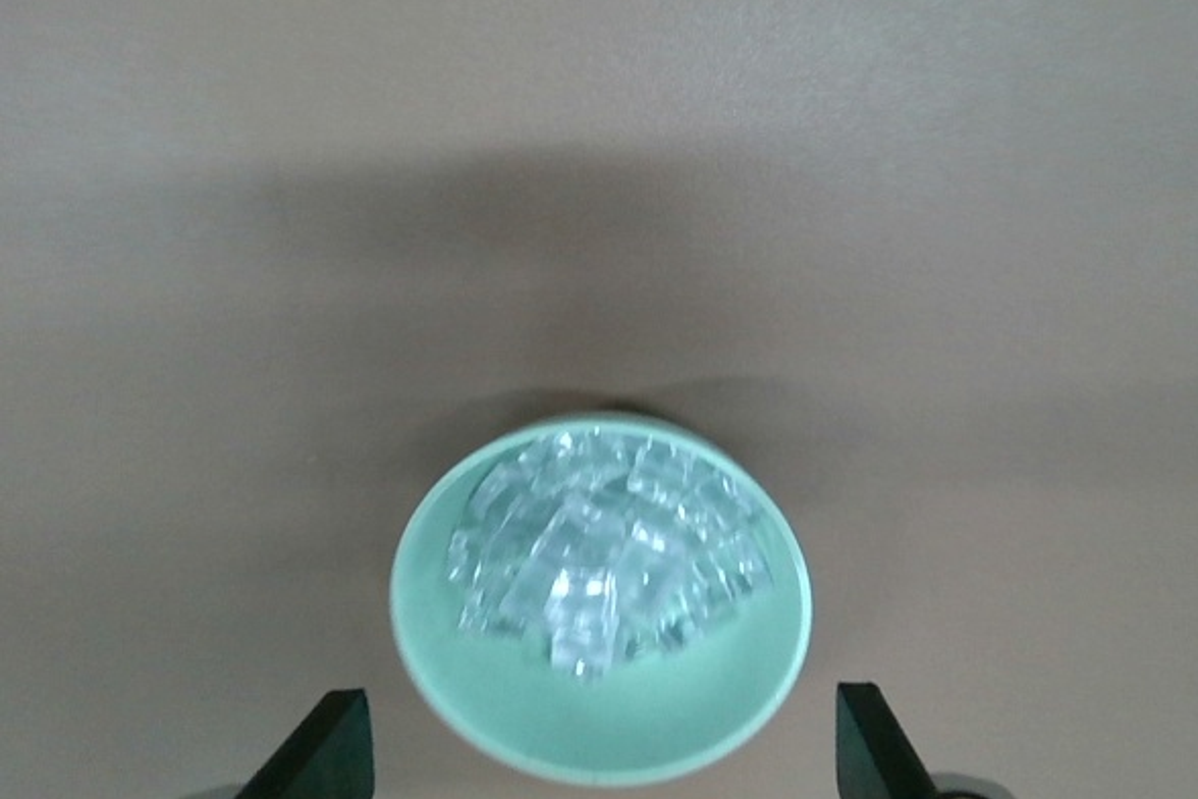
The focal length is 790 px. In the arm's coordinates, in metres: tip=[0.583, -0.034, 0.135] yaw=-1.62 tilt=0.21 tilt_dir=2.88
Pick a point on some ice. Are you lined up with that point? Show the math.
Ice: pixel (602, 553)
Going straight down, the gripper lands at: (634, 492)
Offset right in the image ≈ -0.012 m
Offset up in the image ≈ -0.026 m
Image right, in the arm's axes = (cos(yaw), sin(yaw)) = (cos(-1.62), sin(-1.62)) = (-0.049, -0.999)
Image up, in the arm's axes = (-sin(yaw), cos(yaw)) = (0.999, -0.049)
Move = offset right × image right + offset up × image up = -0.012 × (-0.049, -0.999) + (-0.026) × (0.999, -0.049) = (-0.025, 0.013) m
Target = tip + move = (0.583, -0.034) + (-0.025, 0.013) = (0.558, -0.021) m
Distance to move = √((-0.025)² + 0.013²) = 0.028 m
Lined up (within 0.02 m)? 0.028 ≥ 0.02, so no
